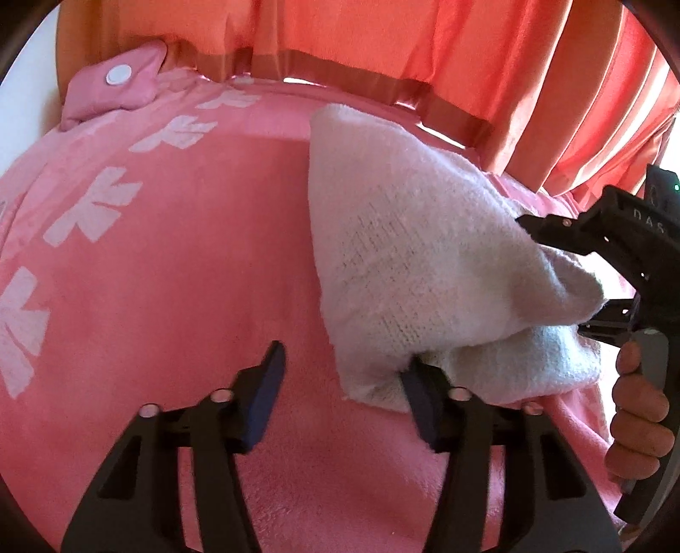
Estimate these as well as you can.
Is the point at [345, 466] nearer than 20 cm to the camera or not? yes
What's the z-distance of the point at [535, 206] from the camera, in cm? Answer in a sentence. From the viewpoint of this photo, the point at [535, 206] is 39.3 cm away.
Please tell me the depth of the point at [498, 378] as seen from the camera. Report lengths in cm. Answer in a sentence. Relative to the camera, the point at [498, 378] sits at a depth of 11.7 cm.
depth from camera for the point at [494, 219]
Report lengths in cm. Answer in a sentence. Seen from the camera, the point at [494, 219] lies at a depth of 9.8 cm.
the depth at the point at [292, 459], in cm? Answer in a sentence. From the look of it, the point at [292, 459] is 9.8 cm from the camera.
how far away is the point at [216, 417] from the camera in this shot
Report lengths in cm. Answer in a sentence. From the look of it, the point at [216, 417] is 6.1 cm from the camera.
